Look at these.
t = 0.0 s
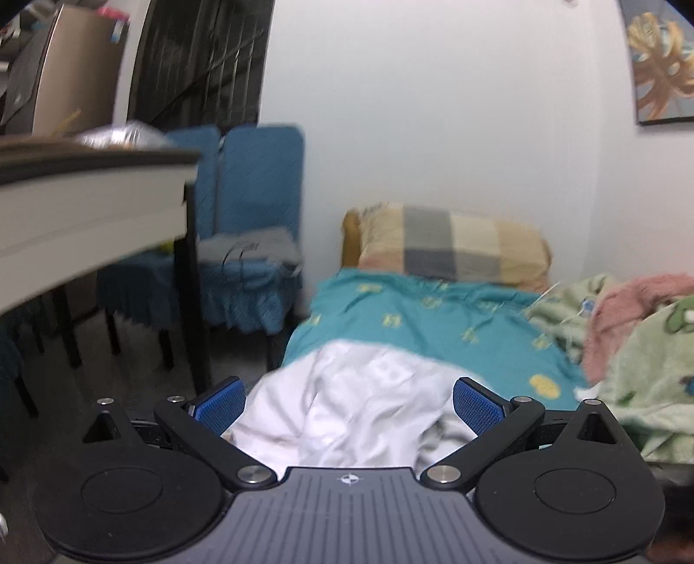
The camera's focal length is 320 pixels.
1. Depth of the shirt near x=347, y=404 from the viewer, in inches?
approximately 13.5in
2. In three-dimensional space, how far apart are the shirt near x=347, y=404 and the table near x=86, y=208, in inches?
approximately 18.9in
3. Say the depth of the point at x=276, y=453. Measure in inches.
approximately 13.6in
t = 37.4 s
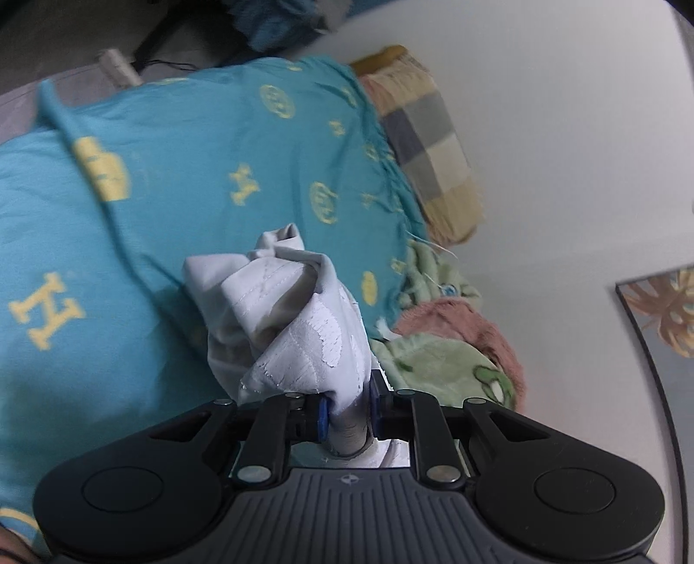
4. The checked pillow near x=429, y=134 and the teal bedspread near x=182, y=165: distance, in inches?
approximately 35.4in
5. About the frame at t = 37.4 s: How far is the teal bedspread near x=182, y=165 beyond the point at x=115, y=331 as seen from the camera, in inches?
approximately 3.3in
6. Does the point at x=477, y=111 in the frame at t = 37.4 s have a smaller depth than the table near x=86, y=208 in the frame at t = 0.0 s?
nope
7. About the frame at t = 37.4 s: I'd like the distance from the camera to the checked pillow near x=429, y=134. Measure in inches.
approximately 37.4in
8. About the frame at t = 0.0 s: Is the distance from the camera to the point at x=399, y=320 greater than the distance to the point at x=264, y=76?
nope
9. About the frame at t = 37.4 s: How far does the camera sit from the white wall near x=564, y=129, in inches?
approximately 38.0in
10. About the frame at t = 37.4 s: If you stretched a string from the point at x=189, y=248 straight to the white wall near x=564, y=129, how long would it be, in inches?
approximately 55.0in
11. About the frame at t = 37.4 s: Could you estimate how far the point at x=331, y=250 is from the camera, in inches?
approximately 20.6in
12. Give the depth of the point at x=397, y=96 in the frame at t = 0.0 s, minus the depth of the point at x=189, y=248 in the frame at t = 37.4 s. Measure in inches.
32.6in
